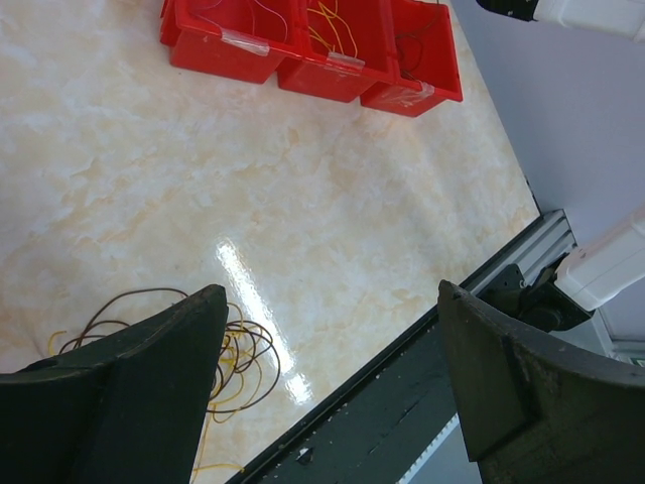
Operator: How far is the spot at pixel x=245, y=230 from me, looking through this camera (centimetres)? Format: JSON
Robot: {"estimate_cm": 41}
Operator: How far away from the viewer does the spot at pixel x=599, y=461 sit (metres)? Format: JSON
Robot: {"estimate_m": 0.06}
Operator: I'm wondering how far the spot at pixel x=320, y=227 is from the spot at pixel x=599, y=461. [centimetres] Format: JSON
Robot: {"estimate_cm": 41}
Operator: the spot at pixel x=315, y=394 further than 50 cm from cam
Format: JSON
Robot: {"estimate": false}
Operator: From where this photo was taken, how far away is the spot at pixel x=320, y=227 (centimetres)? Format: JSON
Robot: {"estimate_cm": 46}
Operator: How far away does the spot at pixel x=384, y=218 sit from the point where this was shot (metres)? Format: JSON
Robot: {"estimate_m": 0.51}
